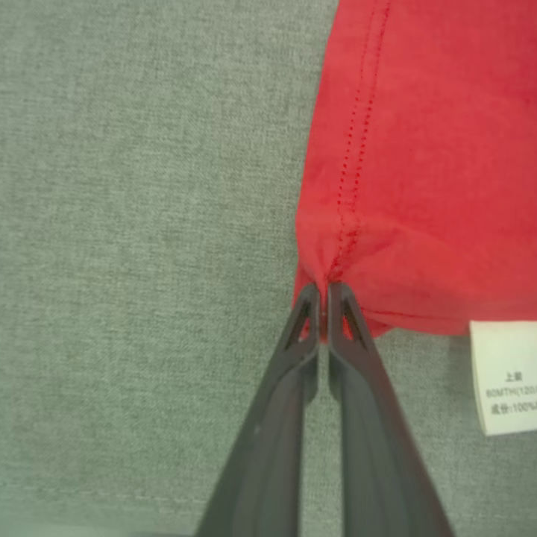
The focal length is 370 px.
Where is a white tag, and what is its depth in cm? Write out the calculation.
Pixel: (513, 345)
Endpoints: (512, 321), (514, 432)
Span in the image = √((514 − 512)² + (432 − 321)²) = 111 px
Physical span ≈ 3.3 cm
Distance = focal length × physical span ÷ span in the image = 370 × 3.3 ÷ 111 = 11.0 cm
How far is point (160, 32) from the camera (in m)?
0.126
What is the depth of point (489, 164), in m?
0.121
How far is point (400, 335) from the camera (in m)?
0.119
